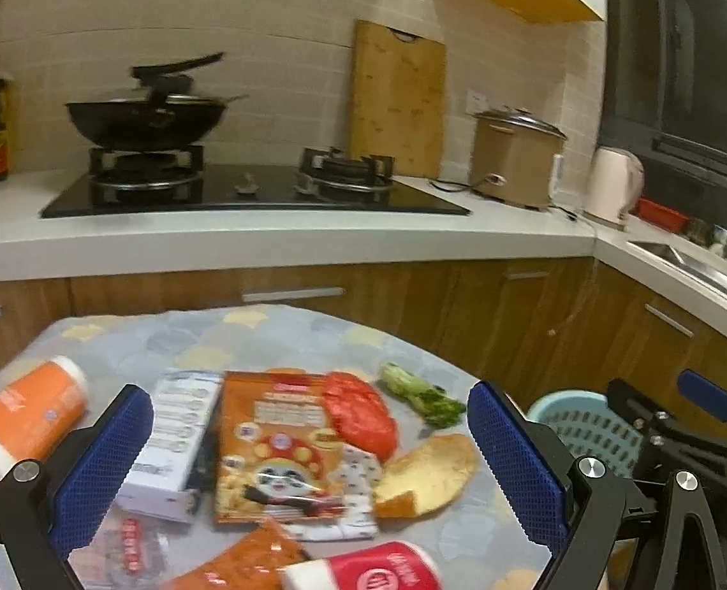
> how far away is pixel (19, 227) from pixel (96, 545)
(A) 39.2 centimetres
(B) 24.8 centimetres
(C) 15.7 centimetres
A
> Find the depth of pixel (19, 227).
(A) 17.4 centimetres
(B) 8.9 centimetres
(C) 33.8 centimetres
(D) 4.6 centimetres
C
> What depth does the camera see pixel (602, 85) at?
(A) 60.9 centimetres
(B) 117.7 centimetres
B
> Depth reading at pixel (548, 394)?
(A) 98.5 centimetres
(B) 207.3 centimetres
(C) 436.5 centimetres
A
